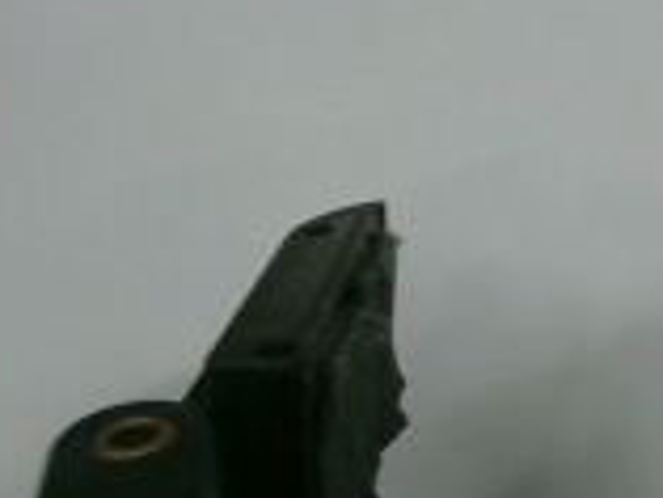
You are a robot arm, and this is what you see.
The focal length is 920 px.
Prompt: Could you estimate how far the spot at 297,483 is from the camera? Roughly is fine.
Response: Estimated at 8 cm.

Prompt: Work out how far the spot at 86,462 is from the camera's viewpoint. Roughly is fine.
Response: Around 7 cm.

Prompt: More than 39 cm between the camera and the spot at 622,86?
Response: nope

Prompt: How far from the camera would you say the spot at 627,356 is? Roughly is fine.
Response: The depth is 14 cm.

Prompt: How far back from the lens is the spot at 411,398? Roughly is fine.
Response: That's 14 cm.

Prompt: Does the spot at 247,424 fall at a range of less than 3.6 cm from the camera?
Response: nope

